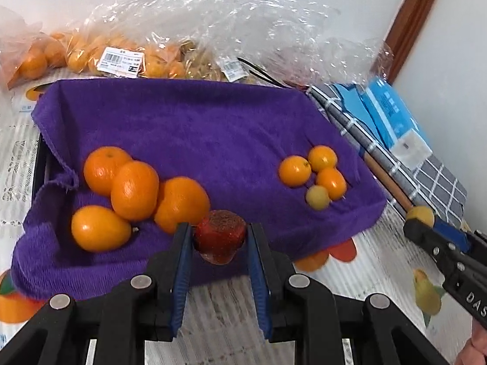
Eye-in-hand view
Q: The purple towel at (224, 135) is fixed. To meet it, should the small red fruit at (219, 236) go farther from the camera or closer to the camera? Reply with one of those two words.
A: Farther
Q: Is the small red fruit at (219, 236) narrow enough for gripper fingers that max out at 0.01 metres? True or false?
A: False
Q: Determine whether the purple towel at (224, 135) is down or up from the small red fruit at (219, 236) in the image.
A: Up
